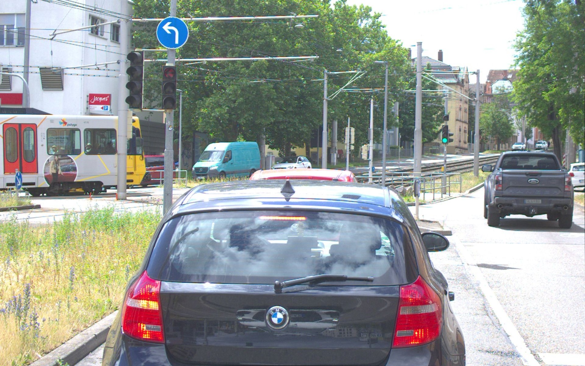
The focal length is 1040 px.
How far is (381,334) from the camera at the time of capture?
4440 mm

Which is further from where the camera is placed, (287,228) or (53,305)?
(53,305)

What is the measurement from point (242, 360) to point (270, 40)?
6839cm

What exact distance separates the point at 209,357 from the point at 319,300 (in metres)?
0.52

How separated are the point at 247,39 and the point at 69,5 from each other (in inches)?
486

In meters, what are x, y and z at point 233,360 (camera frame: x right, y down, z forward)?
(-0.24, 0.75, 4.37)

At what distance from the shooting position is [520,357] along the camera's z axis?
843 cm

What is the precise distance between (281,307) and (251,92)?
6673cm

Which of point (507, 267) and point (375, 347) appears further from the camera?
point (507, 267)

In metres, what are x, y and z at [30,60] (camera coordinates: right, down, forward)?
(-17.33, -7.86, 69.70)

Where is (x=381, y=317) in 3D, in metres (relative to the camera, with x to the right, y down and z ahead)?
(0.39, 0.59, 4.45)

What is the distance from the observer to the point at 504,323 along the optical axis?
33.9 feet

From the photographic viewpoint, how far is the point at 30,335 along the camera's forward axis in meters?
7.61

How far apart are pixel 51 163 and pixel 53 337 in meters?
36.7

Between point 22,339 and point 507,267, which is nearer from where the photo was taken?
point 22,339

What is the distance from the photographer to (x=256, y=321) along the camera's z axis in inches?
174

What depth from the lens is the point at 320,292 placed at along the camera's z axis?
14.4 ft

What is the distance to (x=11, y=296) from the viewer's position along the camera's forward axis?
9.82 m

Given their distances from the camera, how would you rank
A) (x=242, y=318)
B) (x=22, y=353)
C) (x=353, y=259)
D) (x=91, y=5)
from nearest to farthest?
1. (x=242, y=318)
2. (x=353, y=259)
3. (x=22, y=353)
4. (x=91, y=5)

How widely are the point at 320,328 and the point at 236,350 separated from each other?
0.38 m

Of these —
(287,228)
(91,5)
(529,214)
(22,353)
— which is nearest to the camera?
(287,228)

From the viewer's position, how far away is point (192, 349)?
4429 millimetres

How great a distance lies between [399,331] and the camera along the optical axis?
4411 millimetres
